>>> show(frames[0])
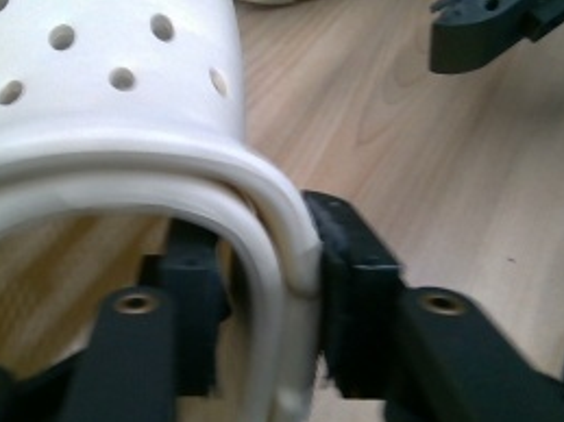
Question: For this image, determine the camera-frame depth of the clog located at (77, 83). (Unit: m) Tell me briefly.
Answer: Estimated at 0.089 m.

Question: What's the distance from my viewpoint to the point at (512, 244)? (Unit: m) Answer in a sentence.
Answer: It's roughly 0.236 m from the lens.

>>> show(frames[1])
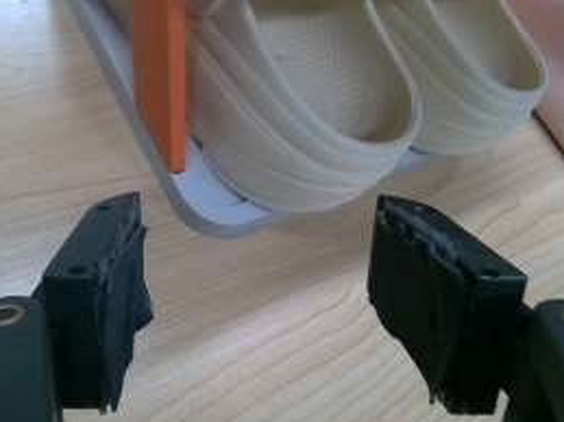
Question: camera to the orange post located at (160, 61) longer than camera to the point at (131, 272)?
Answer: yes

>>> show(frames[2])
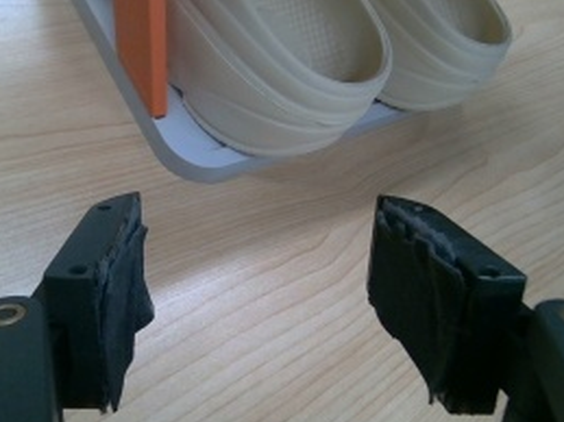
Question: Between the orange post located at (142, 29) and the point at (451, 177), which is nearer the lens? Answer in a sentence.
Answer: The orange post located at (142, 29) is the nearer one.

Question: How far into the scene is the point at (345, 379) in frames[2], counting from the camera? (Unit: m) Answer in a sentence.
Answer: The camera is 0.202 m from the point at (345, 379) in frames[2].

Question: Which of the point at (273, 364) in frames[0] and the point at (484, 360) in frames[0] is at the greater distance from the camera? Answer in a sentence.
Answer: The point at (273, 364) in frames[0] is the farther one.

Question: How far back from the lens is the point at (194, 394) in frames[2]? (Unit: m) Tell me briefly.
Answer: Estimated at 0.167 m.

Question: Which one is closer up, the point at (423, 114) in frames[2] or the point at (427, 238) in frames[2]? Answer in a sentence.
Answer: It looks like the point at (427, 238) in frames[2] is nearer.

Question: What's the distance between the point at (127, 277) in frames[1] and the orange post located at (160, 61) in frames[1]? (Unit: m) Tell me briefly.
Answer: Estimated: 0.116 m.

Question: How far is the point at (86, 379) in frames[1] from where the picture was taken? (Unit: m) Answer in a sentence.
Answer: It's 0.072 m away.

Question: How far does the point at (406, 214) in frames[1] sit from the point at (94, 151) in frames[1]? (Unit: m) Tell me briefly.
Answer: Estimated: 0.147 m.

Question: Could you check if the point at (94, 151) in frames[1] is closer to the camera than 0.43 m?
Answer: yes

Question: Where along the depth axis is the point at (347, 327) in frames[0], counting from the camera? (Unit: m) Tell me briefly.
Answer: Somewhere near 0.081 m.

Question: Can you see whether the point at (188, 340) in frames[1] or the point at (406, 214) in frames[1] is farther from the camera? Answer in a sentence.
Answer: My answer is the point at (188, 340) in frames[1].

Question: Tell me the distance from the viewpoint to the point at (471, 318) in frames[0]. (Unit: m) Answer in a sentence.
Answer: The point at (471, 318) in frames[0] sits about 0.074 m away.

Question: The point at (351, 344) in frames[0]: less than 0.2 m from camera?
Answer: yes

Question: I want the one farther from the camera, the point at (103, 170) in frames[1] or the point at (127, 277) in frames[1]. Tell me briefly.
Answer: The point at (103, 170) in frames[1], I'd say.

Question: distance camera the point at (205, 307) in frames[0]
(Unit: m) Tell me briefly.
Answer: Close to 0.075 m.

